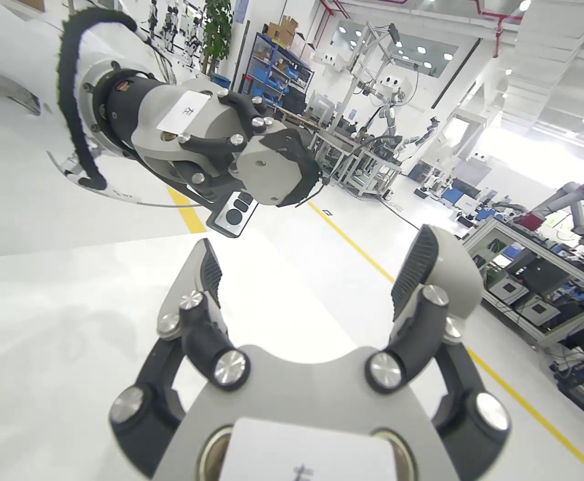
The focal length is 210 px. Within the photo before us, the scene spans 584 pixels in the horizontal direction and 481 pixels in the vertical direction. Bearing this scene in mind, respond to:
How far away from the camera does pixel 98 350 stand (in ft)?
0.786

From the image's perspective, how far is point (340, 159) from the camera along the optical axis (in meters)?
3.824

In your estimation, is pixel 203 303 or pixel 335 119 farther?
pixel 335 119

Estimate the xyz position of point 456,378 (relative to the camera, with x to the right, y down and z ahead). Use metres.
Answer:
(0.045, 0.047, 0.062)

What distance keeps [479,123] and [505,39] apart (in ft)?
5.348

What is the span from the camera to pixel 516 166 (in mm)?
4917

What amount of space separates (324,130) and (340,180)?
1.067 meters

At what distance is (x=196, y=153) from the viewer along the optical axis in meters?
0.125

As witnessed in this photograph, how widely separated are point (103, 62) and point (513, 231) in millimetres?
3358

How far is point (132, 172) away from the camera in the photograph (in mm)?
1540

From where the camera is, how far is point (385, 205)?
4.464m

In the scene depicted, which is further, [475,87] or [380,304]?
[475,87]

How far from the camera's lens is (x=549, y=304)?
227.1 centimetres

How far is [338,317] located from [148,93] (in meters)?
1.456

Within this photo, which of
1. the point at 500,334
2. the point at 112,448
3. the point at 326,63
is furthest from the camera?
the point at 326,63

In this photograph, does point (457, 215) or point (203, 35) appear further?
point (457, 215)

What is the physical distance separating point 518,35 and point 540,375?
511.5 centimetres

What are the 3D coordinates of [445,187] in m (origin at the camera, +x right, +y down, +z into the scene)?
(3.928, -1.064, 5.844)

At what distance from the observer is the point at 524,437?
1266 mm

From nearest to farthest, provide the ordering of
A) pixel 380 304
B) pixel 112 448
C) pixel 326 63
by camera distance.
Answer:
pixel 112 448
pixel 380 304
pixel 326 63

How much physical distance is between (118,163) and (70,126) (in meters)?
2.023

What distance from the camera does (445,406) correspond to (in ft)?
0.197

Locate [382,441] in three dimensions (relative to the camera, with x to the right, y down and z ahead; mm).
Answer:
(15, 46, 43)
